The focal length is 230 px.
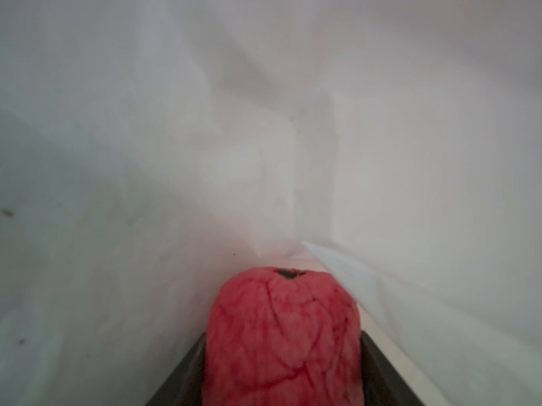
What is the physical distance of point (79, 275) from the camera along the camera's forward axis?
7.4 cm

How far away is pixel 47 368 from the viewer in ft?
0.217

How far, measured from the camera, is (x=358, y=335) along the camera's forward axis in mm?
81

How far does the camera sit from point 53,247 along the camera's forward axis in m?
0.071

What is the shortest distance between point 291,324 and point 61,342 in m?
0.069

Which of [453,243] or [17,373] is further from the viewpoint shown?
[453,243]

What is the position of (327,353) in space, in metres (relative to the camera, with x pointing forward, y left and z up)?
(0.071, -0.019, -0.046)

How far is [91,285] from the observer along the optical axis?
7.6 cm

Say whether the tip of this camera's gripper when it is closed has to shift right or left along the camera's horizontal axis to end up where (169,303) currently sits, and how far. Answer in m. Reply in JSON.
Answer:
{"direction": "left", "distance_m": 0.045}

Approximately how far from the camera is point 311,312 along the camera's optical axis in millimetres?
76

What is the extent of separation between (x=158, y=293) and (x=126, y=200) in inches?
1.38

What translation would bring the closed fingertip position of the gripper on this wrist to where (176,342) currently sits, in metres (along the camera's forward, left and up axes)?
(0.000, 0.043, 0.002)

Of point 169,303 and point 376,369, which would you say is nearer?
point 376,369

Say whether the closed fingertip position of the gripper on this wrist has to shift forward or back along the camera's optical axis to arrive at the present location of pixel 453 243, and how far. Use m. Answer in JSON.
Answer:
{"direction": "forward", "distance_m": 0.077}

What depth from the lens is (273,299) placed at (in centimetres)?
7.9

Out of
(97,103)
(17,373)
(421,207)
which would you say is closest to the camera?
(17,373)

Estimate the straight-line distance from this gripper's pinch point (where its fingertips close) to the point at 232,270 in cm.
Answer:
4.1

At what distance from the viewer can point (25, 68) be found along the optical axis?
72mm

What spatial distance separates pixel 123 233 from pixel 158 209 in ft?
0.047

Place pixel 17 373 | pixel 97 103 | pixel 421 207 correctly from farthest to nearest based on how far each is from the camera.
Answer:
pixel 421 207, pixel 97 103, pixel 17 373

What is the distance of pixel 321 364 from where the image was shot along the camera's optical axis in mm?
69

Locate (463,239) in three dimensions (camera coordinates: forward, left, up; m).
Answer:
(0.171, -0.154, -0.028)

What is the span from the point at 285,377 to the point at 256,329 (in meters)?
0.016

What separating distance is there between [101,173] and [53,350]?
5.1 cm

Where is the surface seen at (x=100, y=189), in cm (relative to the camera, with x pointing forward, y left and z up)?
(8.1, 5.7, 0.4)

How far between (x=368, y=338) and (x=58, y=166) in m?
0.118
